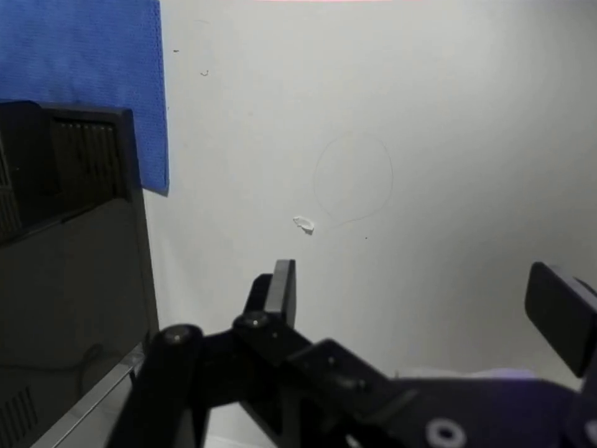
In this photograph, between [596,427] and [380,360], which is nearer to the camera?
[596,427]

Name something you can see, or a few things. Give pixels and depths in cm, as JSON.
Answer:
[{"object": "blue cloth", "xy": [65, 50], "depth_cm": 47.4}]

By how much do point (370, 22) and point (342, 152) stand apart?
0.393ft

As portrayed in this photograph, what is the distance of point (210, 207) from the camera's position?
19.26 inches

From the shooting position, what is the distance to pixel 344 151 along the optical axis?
42.1 cm

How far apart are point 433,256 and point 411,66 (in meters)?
0.186

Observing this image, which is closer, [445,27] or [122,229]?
[445,27]

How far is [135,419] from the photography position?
8.2 centimetres

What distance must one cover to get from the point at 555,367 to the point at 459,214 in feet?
0.644

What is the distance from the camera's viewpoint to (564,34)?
0.332 meters

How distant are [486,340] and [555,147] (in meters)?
0.211

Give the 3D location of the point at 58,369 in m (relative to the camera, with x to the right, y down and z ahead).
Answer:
(-0.223, 0.137, 0.415)

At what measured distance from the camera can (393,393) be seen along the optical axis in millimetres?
80

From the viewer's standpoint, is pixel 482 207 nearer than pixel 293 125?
Yes

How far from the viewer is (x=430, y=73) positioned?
14.68 inches

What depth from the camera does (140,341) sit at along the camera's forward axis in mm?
552

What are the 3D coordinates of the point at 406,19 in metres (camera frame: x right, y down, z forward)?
(0.094, -0.178, 0.364)

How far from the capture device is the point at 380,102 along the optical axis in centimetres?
39.4
